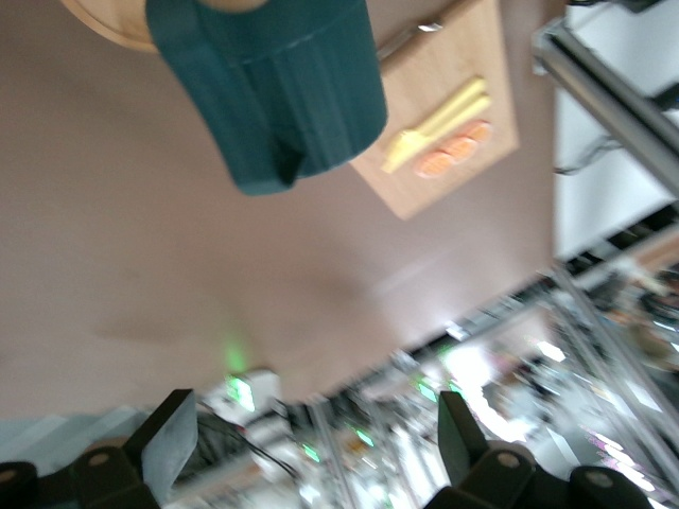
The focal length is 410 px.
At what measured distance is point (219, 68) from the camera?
14.1cm

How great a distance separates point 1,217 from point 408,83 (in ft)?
1.584

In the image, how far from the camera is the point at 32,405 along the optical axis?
815 millimetres

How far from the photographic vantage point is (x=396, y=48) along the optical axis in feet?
1.518

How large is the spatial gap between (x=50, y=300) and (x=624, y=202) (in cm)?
151.0

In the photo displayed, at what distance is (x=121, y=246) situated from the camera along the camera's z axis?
552mm

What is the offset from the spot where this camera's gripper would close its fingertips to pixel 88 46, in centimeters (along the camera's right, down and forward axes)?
(-20.3, -24.1, 17.7)

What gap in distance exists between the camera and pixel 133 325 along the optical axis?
0.723 metres

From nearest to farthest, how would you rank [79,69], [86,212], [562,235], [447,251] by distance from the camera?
[79,69] → [86,212] → [447,251] → [562,235]

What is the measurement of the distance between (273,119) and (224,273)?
1.904 ft

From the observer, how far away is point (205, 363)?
996 millimetres

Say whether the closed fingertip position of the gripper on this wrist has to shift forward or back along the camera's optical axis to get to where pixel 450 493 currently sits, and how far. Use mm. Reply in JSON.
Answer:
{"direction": "back", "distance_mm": 78}

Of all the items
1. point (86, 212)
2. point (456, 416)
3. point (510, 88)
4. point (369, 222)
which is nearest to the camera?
point (456, 416)

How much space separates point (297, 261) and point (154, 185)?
1.081ft

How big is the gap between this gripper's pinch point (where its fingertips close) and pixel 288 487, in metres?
1.052

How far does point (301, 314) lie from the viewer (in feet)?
3.236

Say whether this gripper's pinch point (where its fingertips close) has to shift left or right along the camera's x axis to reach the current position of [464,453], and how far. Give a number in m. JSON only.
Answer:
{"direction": "right", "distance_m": 0.045}

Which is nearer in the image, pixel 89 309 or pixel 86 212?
pixel 86 212

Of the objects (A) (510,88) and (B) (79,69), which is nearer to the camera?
(B) (79,69)

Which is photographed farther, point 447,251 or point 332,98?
point 447,251

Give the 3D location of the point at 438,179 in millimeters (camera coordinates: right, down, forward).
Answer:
(164, -136, 706)

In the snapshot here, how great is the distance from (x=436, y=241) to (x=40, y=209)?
2.445 feet

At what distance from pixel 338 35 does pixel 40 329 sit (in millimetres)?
696

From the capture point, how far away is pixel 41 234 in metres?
0.483

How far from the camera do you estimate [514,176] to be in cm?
84.1

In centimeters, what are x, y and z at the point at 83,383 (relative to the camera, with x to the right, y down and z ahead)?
(-52.7, 25.2, 82.7)

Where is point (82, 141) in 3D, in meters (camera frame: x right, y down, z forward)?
(-0.261, -0.117, 0.407)
